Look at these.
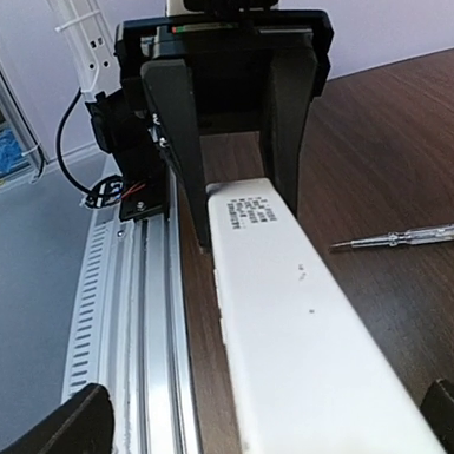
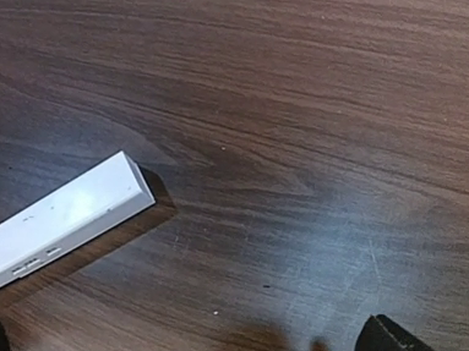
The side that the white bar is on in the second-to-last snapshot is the right.
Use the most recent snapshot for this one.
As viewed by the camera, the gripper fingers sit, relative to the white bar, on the right.
